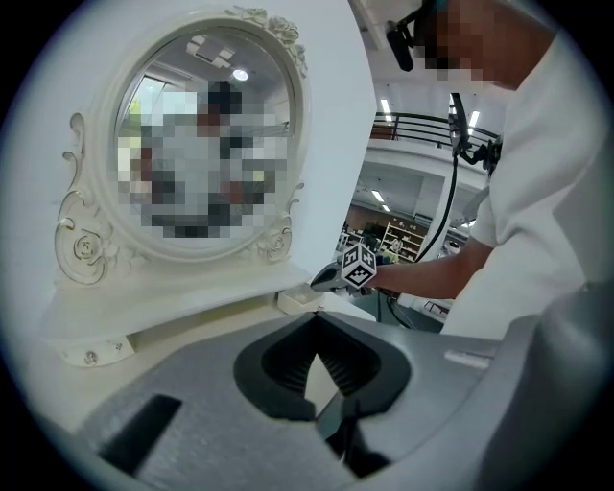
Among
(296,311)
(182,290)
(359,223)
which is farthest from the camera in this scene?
(359,223)

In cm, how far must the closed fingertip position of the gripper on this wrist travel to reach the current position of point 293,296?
36.5

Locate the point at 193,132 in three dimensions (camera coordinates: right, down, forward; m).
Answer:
(-0.259, -0.252, 0.219)

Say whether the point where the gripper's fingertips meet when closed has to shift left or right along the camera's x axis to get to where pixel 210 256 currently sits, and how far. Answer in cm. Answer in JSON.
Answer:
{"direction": "left", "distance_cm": 26.3}

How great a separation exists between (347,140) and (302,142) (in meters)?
0.44

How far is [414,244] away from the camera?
408.6 cm

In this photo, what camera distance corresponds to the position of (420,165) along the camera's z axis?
208.2cm

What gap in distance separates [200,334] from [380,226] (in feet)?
16.35

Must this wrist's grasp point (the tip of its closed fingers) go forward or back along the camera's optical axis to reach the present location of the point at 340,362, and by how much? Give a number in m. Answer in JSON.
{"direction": "back", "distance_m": 0.031}

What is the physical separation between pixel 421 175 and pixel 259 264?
338.0 centimetres

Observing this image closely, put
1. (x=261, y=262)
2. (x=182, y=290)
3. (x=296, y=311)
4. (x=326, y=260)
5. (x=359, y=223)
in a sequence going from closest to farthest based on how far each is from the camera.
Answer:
1. (x=182, y=290)
2. (x=296, y=311)
3. (x=261, y=262)
4. (x=326, y=260)
5. (x=359, y=223)

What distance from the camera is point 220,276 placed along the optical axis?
36.5cm

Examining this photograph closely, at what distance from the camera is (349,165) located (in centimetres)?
80.2

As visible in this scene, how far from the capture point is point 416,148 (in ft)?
6.64

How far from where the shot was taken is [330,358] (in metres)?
0.09

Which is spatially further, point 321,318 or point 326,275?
point 326,275

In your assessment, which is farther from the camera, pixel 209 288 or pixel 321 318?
pixel 209 288

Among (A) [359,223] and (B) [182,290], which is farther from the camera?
(A) [359,223]

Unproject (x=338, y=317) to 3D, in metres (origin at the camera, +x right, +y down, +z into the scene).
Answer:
(0.020, 0.052, 0.098)

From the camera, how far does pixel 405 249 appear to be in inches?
166.28

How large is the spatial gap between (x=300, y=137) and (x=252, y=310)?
0.56 metres

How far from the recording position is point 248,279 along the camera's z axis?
1.350 feet

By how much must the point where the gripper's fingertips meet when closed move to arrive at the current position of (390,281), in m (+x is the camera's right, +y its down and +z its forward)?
(0.195, 0.036, 0.222)

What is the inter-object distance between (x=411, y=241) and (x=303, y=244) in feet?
15.73

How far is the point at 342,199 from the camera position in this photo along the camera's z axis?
902 millimetres

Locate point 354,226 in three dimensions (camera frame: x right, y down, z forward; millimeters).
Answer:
(1524, -657, 4821)

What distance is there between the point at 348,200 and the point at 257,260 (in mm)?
792
